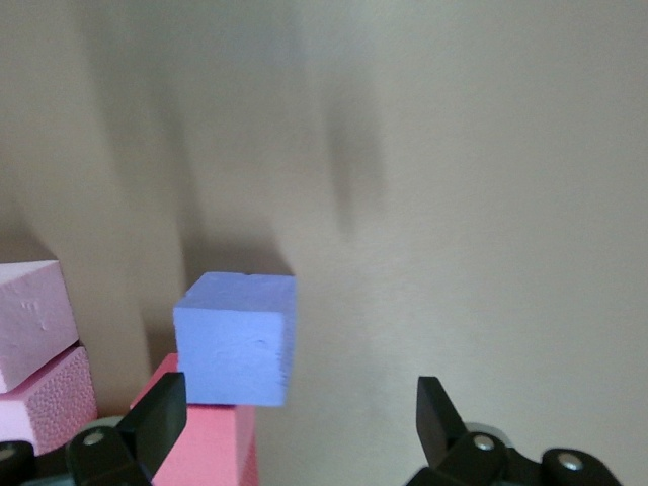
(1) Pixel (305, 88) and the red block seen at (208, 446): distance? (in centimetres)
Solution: About 20.9 cm, straight-line.
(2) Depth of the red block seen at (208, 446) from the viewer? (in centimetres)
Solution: I'd say 21.2 cm.
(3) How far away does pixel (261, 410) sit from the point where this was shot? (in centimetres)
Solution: 29.1 cm, roughly.
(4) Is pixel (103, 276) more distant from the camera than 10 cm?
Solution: Yep.
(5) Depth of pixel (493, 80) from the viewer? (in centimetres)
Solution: It's roughly 22.9 cm from the lens.
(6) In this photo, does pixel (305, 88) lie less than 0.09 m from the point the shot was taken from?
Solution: Nope.
